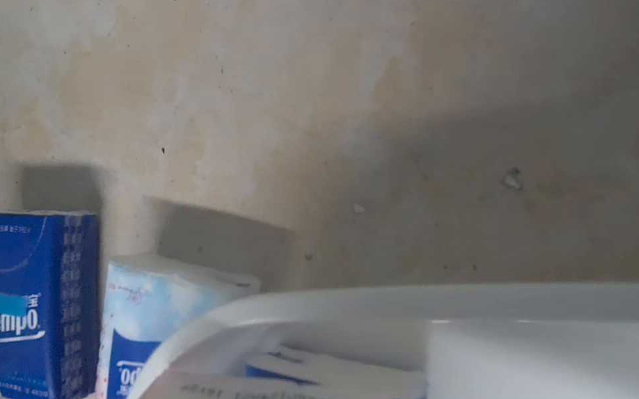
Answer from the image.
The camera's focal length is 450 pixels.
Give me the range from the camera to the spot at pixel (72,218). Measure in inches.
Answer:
about 6.4 inches
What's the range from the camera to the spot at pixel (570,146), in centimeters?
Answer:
about 14.0 centimeters
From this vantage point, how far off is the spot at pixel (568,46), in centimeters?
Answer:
about 14.2 centimeters
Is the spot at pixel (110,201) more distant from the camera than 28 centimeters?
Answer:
no
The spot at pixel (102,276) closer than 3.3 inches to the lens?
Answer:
no
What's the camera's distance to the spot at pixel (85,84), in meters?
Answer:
about 0.184 meters
